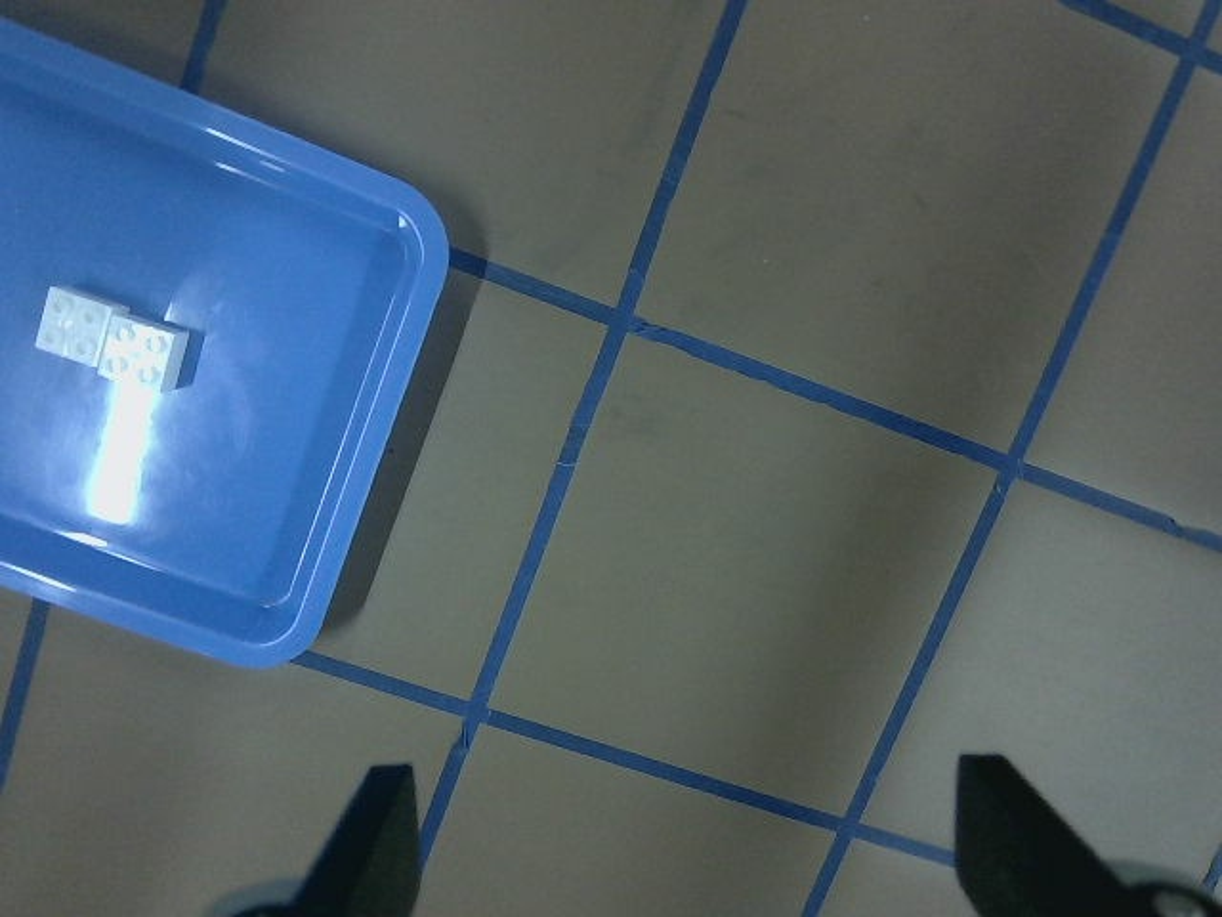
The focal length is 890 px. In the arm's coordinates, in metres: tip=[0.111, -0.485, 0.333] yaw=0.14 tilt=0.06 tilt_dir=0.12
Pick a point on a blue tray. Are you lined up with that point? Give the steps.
Blue tray: at (188, 516)
Where the gripper would land: (603, 496)
Offset right in the picture: about -0.226 m
Offset up in the picture: about -0.006 m
Picture right, in the arm's axes = (cos(yaw), sin(yaw)) = (cos(0.14), sin(0.14)) = (0.990, 0.140)
Picture up, in the arm's axes = (-sin(yaw), cos(yaw)) = (-0.140, 0.990)
Move = offset right * picture right + offset up * picture up = -0.226 * (0.990, 0.140) + (-0.006) * (-0.140, 0.990) = (-0.223, -0.038) m
Target = tip + move = (0.111, -0.485) + (-0.223, -0.038) = (-0.112, -0.523) m
Distance to move = sqrt((-0.223)^2 + (-0.038)^2) = 0.226 m
Lined up (within 0.02 m)? 0.226 >= 0.02, so no
